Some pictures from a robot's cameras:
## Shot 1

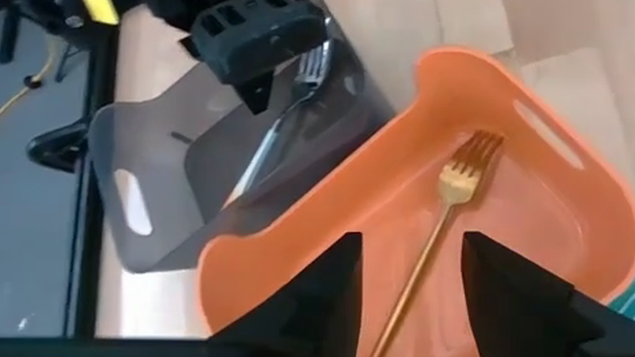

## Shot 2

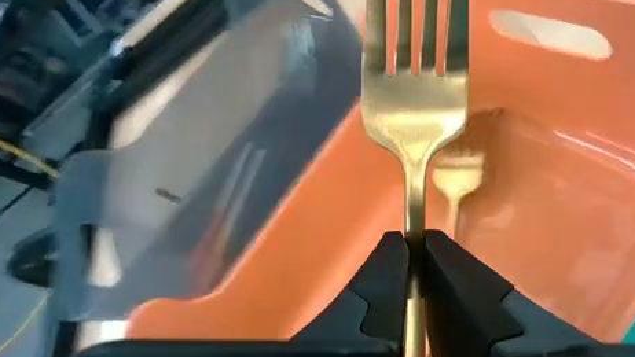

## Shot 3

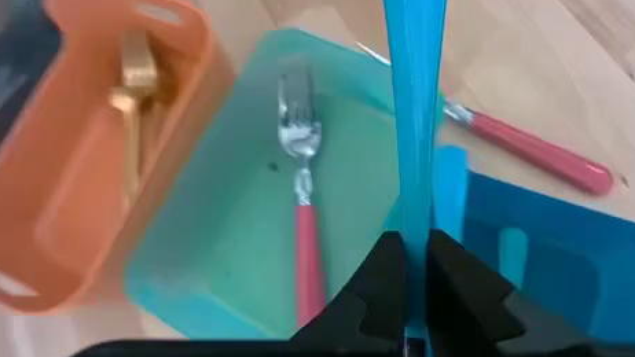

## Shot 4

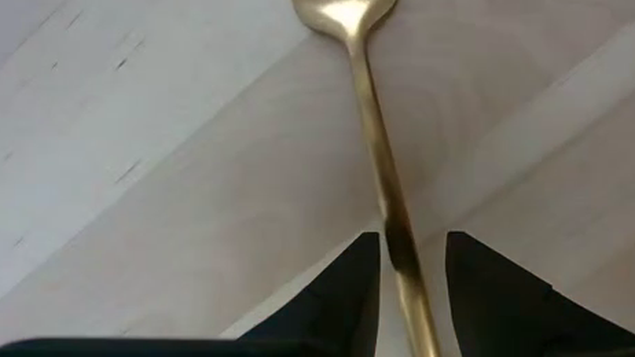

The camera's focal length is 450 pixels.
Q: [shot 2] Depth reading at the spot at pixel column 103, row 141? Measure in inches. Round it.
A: 19
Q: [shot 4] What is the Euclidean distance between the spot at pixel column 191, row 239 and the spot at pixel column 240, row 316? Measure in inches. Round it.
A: 1
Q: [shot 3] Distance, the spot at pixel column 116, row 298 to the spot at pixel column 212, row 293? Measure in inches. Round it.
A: 3
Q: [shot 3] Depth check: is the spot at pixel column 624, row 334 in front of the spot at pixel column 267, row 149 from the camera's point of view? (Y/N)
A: Y.
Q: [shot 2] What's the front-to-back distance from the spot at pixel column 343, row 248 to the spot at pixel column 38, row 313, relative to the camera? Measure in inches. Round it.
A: 84
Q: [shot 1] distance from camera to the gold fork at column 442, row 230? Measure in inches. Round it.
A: 11
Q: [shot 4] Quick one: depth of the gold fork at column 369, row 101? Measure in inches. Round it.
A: 4
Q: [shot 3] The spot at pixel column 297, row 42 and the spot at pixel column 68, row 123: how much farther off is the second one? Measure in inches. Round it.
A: 3
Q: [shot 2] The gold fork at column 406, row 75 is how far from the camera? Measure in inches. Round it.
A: 4
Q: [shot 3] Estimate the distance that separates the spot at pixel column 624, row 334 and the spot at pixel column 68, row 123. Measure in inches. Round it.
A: 16
